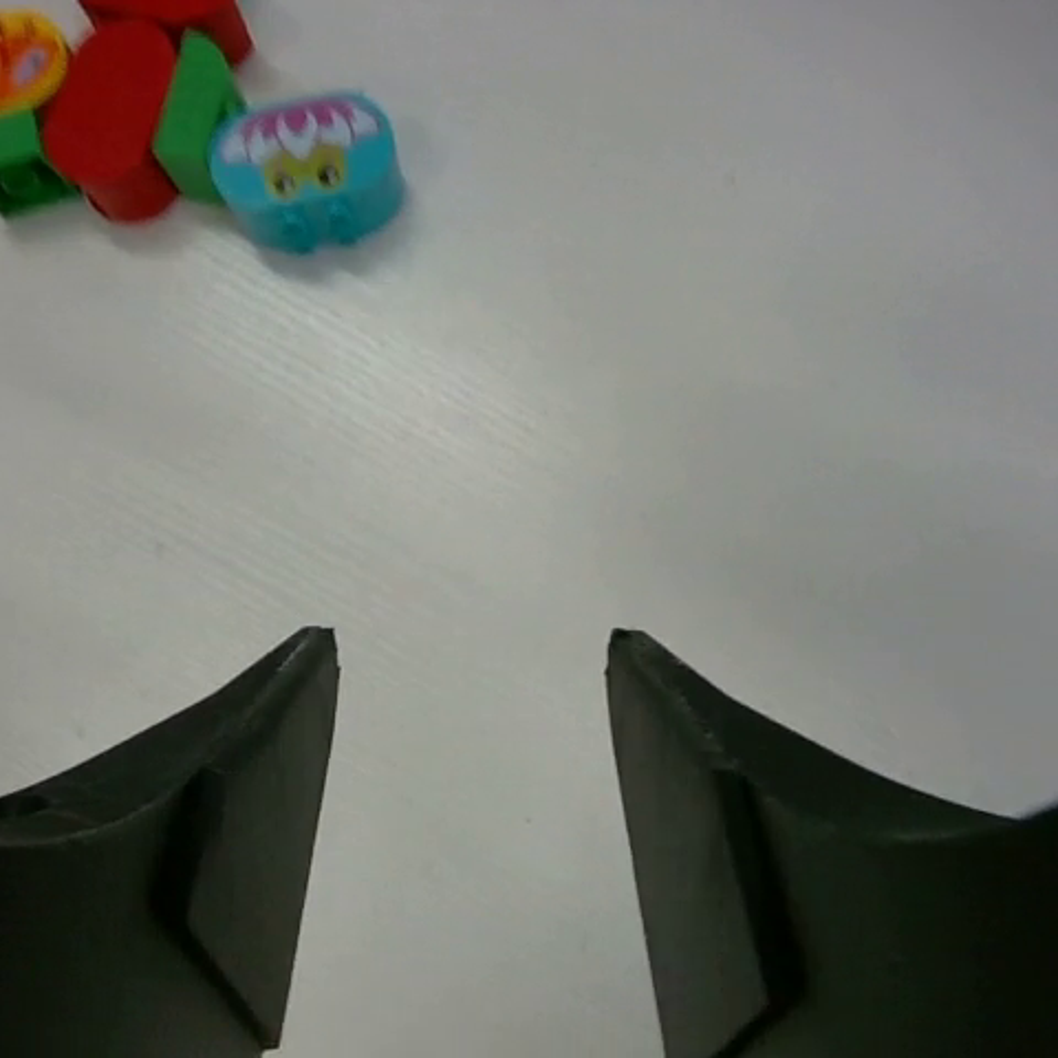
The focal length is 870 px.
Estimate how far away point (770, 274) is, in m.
0.307
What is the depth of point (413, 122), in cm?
32.3
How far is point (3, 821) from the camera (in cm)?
6.8
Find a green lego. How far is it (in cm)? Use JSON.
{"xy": [203, 98], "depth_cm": 29.4}
